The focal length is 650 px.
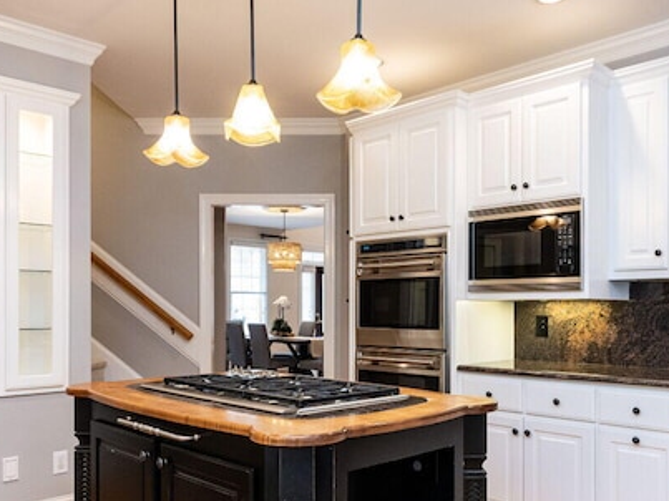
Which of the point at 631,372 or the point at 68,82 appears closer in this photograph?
the point at 631,372

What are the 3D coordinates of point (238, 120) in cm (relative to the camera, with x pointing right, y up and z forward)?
(-32, 44, 226)

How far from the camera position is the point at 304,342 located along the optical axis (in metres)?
8.59

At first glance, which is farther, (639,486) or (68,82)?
(68,82)

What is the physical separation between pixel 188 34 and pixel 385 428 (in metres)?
2.67

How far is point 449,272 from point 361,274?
631 millimetres

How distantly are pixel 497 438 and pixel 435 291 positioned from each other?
2.82 ft

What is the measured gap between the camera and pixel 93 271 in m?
4.91

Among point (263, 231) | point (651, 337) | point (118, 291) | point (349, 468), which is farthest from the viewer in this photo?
point (263, 231)

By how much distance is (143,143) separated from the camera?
17.2 feet

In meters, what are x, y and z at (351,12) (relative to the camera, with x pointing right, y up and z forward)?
(0.08, 1.17, 3.32)

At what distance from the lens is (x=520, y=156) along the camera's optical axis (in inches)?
135

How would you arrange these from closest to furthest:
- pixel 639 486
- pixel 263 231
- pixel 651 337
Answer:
pixel 639 486, pixel 651 337, pixel 263 231

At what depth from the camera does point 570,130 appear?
322cm

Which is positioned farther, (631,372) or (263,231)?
(263,231)

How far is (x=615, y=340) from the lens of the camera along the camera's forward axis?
3456 millimetres

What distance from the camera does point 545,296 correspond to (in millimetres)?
3261

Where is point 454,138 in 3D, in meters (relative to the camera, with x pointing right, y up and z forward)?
(0.65, 0.60, 3.60)

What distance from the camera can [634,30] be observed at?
346 centimetres

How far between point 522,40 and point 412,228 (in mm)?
1165

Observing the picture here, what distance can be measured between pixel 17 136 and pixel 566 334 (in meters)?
3.18

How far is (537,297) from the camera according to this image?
10.9 ft

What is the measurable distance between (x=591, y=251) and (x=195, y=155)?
75.4 inches
